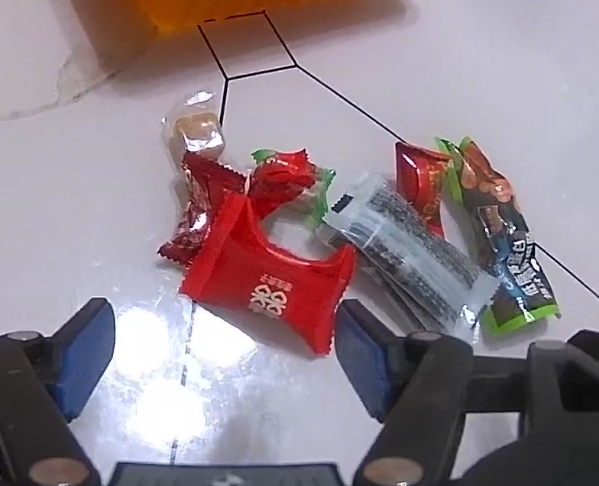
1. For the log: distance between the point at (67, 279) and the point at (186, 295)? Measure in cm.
5.1
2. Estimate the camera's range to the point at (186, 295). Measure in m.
0.242
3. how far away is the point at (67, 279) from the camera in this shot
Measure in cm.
22.8
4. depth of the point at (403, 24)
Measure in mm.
367
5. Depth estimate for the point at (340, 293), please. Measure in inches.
9.5
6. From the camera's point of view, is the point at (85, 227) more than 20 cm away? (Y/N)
Y
